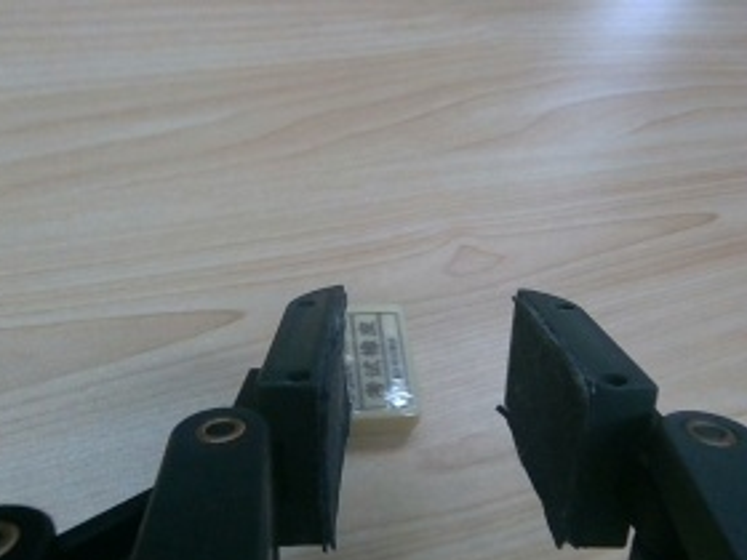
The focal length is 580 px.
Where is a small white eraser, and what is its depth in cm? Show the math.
Location: (377, 356)
Edge pixels: (371, 304), (388, 425)
Size in the image = √((388 - 371)² + (425 - 304)²) = 122 px
Actual size ≈ 3.3 cm
Distance from the camera = focal length × actual size / size in the image = 580 × 3.3 / 122 = 15.7 cm
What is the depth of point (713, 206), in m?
0.218
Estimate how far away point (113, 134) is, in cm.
19.1
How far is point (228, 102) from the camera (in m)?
0.207
